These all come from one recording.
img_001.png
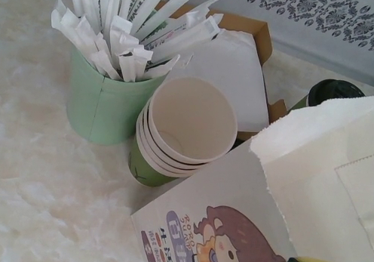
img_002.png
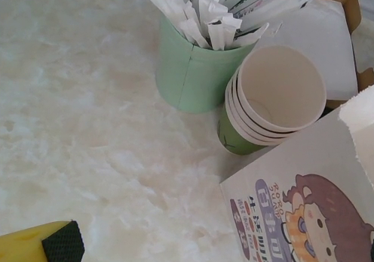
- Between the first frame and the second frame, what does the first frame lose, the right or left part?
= left
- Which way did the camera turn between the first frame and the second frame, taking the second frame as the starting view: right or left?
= right
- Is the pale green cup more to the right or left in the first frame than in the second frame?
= left
